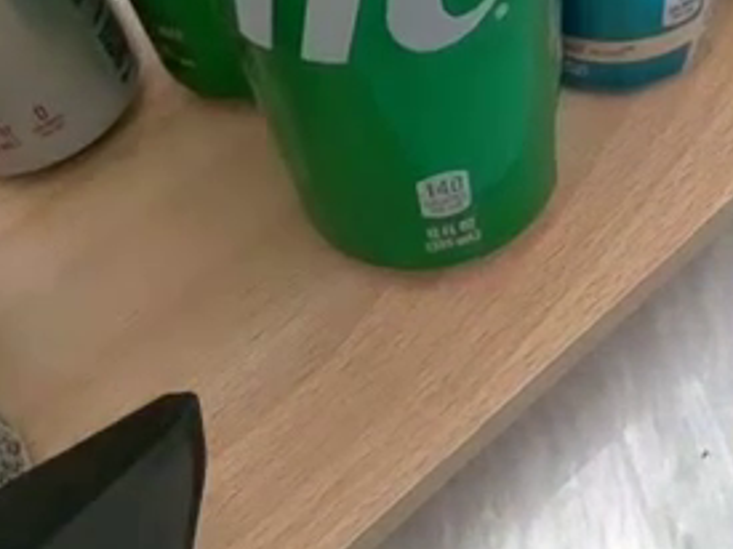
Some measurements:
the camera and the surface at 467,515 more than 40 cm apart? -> No.
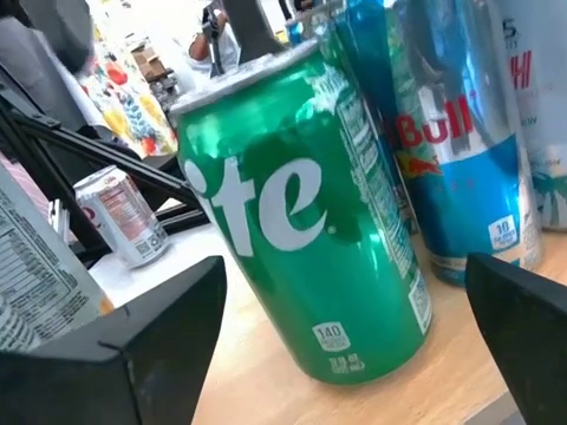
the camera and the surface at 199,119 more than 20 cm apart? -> No.
